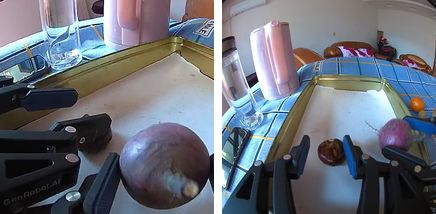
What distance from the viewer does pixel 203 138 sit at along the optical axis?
17.8 cm

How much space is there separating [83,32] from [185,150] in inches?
15.56

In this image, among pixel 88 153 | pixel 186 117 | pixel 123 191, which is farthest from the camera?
pixel 186 117

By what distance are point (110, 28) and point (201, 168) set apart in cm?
33.3

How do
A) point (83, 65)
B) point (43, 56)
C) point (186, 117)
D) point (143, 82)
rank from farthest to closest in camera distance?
point (43, 56) > point (143, 82) > point (83, 65) > point (186, 117)

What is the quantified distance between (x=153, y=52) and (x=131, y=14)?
0.067m

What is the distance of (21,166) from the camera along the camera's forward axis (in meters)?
0.090

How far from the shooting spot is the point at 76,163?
0.102 metres

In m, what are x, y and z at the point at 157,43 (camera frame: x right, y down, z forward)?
(0.068, -0.089, 0.267)

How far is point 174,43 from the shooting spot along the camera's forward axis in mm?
278

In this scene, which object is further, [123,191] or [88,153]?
[88,153]

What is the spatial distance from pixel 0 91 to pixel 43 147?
0.220 feet

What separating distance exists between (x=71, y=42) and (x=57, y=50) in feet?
0.090

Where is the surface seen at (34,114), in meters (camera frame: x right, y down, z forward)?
(-0.084, 0.008, 0.219)

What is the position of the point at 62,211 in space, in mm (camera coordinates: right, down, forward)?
(-20, 40, 71)

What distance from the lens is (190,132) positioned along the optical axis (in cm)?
9.7

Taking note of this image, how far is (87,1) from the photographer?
7.424ft

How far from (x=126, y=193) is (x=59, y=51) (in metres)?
0.259

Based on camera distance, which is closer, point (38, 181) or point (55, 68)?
point (38, 181)

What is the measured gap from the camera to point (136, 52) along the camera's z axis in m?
0.256

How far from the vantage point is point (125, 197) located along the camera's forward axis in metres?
0.143

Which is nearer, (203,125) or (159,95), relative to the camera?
(203,125)

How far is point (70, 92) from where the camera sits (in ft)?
0.605
